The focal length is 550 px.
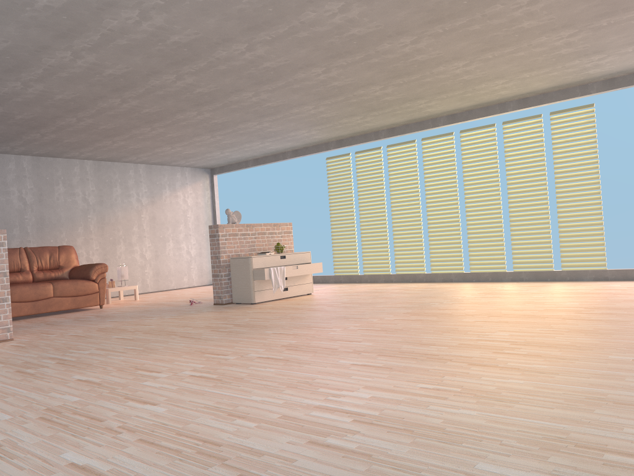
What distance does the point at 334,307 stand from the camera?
239 inches

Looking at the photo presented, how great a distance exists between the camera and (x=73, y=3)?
148 inches

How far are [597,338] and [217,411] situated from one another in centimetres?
240

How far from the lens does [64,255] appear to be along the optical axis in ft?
27.1

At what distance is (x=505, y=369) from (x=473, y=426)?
0.88 m

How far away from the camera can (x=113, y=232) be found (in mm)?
9978

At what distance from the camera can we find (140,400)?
2720 mm

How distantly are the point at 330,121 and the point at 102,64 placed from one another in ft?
12.1

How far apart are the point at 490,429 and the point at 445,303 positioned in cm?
380

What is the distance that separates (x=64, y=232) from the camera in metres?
9.29

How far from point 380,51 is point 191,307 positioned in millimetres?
3984

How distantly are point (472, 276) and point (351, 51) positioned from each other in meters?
4.15

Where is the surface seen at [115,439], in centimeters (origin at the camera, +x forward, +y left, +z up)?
(216, 79, -79)

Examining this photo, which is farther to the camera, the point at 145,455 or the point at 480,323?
the point at 480,323

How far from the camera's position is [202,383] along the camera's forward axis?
117 inches

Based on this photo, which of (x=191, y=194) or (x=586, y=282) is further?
(x=191, y=194)

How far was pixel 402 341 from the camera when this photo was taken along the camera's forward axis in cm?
376

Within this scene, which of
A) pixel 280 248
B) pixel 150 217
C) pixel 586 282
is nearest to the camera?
pixel 586 282

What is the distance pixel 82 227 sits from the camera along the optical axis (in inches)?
375

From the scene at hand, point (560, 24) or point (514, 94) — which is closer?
point (560, 24)

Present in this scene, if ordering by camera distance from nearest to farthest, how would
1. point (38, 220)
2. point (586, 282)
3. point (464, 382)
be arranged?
point (464, 382) < point (586, 282) < point (38, 220)

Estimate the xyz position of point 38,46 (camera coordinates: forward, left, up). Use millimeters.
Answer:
(4471, 2271, 1555)

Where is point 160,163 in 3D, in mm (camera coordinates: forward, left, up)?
(10630, 3039, 1432)
